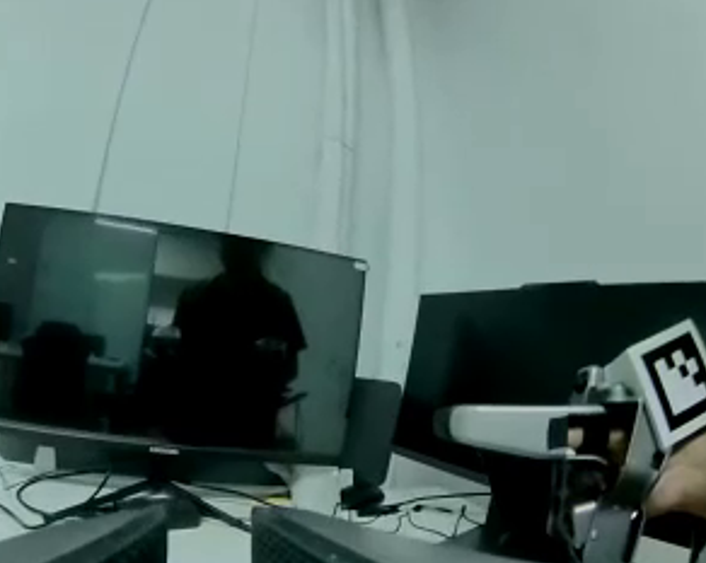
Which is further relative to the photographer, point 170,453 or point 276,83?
point 276,83

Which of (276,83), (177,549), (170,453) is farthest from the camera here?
(276,83)

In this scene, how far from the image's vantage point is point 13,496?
1.038 feet

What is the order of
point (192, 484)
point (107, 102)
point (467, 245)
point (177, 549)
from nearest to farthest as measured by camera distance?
point (177, 549) → point (192, 484) → point (107, 102) → point (467, 245)

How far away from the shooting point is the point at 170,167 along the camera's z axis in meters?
0.76

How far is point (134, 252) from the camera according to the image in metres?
0.48

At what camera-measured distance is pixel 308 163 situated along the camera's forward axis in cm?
95.2

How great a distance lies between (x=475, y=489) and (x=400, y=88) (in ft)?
3.55

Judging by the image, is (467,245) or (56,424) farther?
(467,245)

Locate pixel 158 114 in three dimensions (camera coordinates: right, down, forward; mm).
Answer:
(-430, -421, 764)

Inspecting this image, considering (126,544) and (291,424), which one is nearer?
(126,544)

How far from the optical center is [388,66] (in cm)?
114.3

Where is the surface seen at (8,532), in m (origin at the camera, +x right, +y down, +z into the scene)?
(-0.398, 0.313, 0.243)

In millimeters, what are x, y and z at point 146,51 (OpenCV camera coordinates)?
(-470, -619, 775)

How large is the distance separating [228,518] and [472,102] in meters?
1.33

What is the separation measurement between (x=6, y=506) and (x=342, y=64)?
1249 millimetres

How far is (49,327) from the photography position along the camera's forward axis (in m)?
0.40

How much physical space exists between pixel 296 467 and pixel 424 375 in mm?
300

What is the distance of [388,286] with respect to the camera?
96.4 cm

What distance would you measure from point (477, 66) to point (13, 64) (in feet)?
4.47

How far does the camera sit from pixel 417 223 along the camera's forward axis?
998mm

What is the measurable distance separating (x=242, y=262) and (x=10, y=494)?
534mm

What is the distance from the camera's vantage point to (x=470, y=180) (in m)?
1.17
